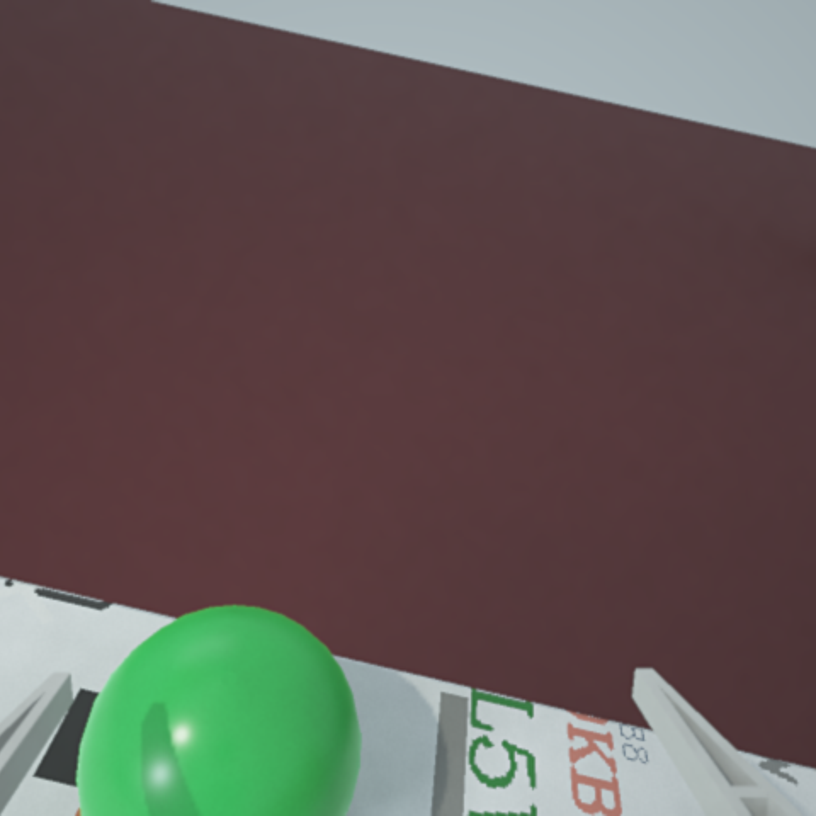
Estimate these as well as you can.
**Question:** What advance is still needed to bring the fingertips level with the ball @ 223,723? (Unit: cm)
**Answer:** 1.2 centimeters

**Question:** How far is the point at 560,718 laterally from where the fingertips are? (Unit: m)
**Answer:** 0.067 meters to the right

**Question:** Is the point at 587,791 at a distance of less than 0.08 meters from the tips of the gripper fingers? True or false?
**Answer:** false

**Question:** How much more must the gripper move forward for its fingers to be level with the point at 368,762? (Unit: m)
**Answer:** 0.062 meters

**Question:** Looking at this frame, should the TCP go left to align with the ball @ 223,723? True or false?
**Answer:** true

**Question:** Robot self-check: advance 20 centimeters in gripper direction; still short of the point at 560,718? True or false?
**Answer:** false

